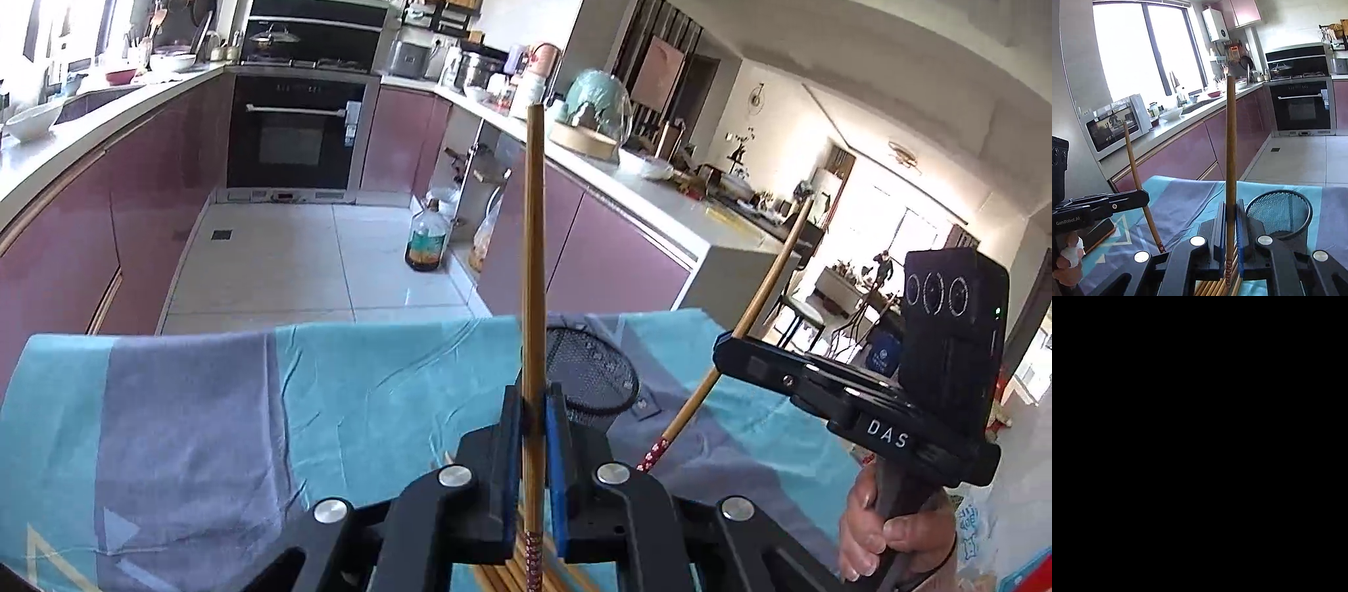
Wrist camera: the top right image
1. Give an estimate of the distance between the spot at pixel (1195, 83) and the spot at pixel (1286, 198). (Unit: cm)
Estimated: 229.7 centimetres.
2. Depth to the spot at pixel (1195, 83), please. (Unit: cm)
Around 231.2 centimetres.
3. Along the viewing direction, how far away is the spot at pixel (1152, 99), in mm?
I'd say 1736 millimetres.
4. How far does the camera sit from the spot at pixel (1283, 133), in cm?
Around 229.4 centimetres.
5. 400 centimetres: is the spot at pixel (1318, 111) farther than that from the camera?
no
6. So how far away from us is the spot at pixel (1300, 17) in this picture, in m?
1.780 metres.
